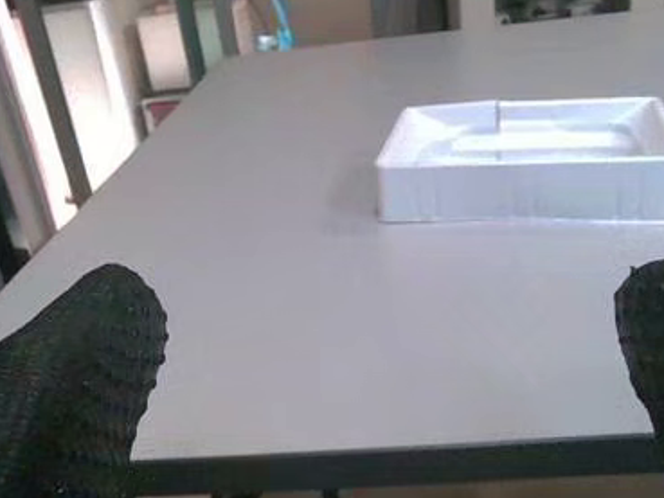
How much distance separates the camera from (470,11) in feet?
4.157

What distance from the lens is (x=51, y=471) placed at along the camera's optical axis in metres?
0.067

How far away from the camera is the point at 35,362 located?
7.2cm

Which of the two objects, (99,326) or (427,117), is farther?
(427,117)

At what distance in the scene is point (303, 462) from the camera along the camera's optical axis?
247mm

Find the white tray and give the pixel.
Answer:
(535, 155)

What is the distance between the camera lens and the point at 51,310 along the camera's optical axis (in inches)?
3.33

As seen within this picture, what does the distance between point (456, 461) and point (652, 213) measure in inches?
7.15

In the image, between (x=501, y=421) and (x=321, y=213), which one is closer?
(x=501, y=421)

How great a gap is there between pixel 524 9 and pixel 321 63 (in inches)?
25.80

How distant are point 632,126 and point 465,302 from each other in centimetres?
18.9

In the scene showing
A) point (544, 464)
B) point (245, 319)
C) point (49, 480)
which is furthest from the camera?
point (245, 319)

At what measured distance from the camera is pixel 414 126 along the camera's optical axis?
0.458 meters

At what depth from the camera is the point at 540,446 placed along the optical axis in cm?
23.5

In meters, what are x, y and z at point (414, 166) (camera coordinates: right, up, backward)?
(0.043, 0.043, -0.382)

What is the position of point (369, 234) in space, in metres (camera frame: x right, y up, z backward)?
(0.020, 0.007, -0.385)

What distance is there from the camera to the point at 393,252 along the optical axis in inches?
14.32
